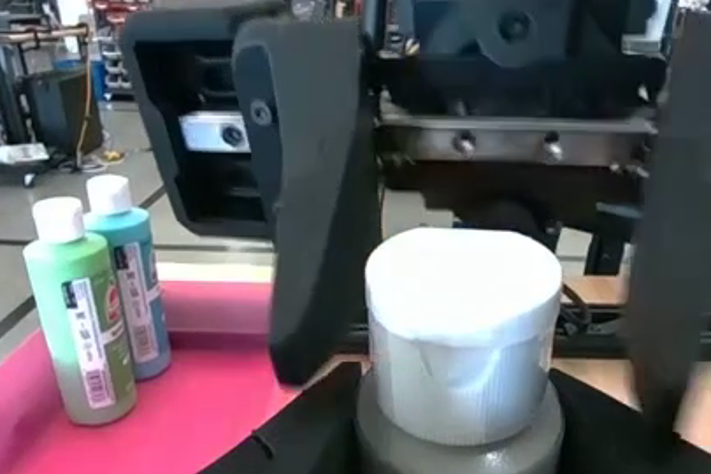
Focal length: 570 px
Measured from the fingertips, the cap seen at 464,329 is 4.5 cm away.
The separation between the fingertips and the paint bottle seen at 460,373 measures 3.9 cm.
